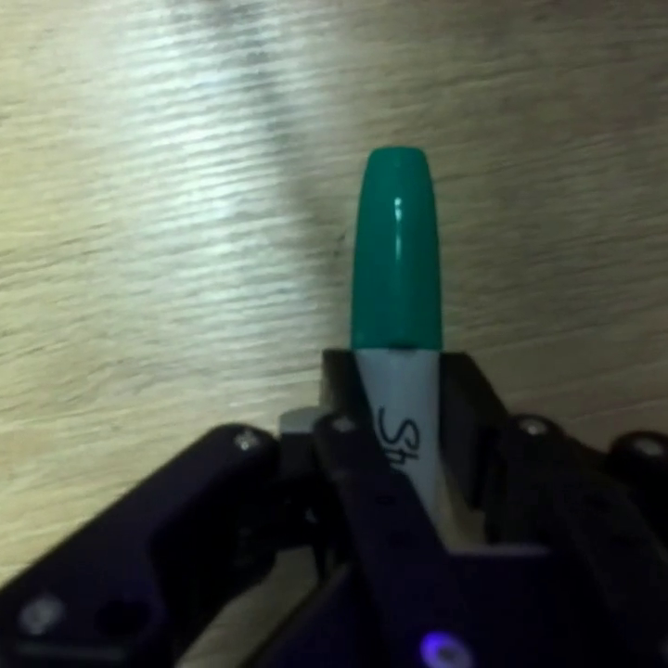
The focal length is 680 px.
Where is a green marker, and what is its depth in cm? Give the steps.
Position in the image: (398, 258)
Endpoints: (351, 330), (442, 330)
Size in the image = 442 - 351 = 91 px
Actual size ≈ 2.3 cm
Distance = focal length × actual size / size in the image = 680 × 2.3 / 91 = 17.2 cm
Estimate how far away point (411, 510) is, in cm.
9.5
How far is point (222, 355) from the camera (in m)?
0.192
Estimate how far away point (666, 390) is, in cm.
18.5
